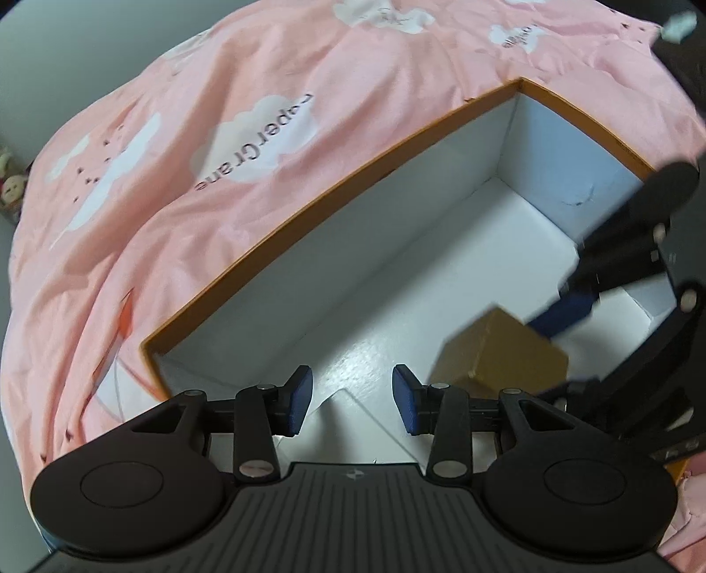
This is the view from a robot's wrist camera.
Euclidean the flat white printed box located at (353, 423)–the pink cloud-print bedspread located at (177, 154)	33 cm
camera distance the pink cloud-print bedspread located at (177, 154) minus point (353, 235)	12 cm
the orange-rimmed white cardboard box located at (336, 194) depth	15 cm
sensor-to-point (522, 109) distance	20 cm
